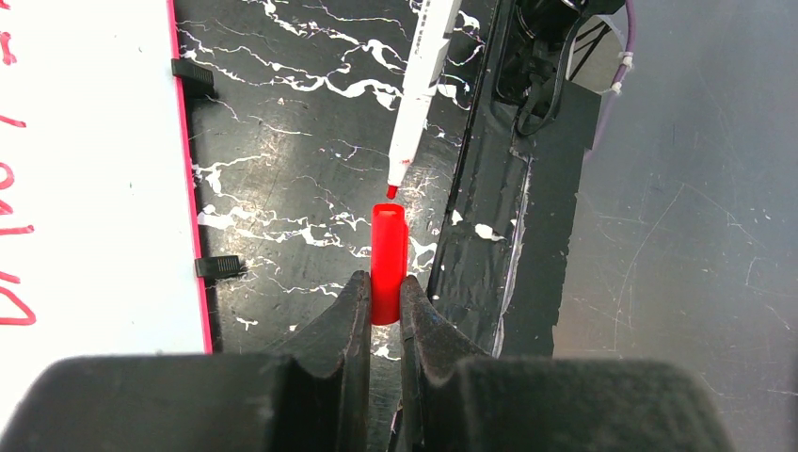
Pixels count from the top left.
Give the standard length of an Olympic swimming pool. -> 50 metres
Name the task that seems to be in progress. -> Capping or uncapping a red marker
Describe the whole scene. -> A dark gripper holds a red cap just below the red tip of a white marker, above a black surface with white marbled veins. On the left is a white board with a pink edge, red writing and two black clips. On the right, beyond the dark edge of the surface, are some black equipment, a purple cable and a scuffed grey floor.
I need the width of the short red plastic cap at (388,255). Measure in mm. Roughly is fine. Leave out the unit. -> 12
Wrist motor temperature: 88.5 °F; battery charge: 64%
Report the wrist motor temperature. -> The wrist motor temperature is 88.5 °F.
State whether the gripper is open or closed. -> Closed on an object
